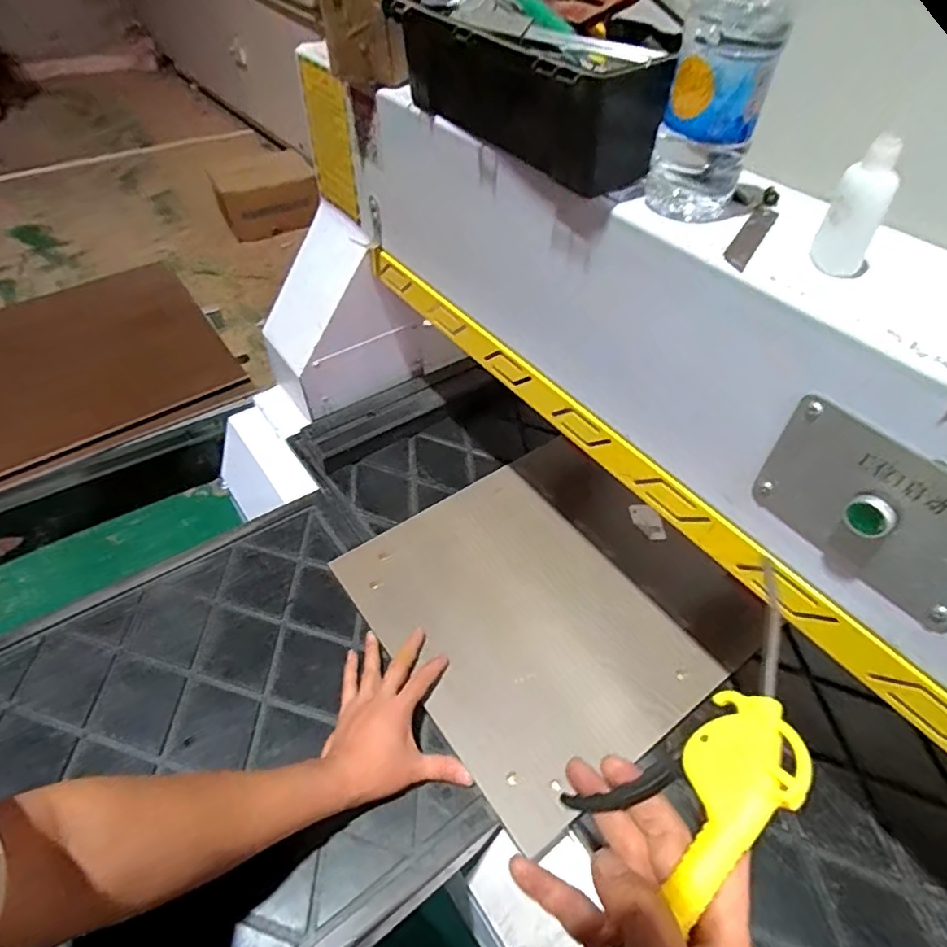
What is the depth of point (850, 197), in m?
0.35
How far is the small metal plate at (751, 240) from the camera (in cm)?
41.7
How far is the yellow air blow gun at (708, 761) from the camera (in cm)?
29.7
